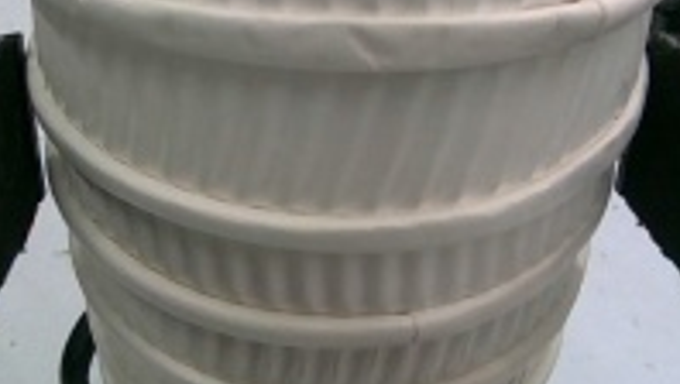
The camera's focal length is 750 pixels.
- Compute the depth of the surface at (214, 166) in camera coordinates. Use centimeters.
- about 6.1 centimeters
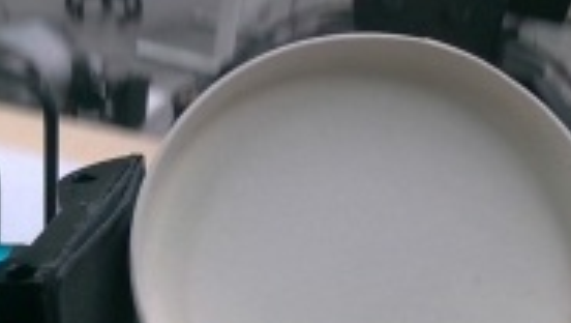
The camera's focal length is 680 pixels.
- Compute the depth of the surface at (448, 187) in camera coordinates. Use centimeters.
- about 9.3 centimeters
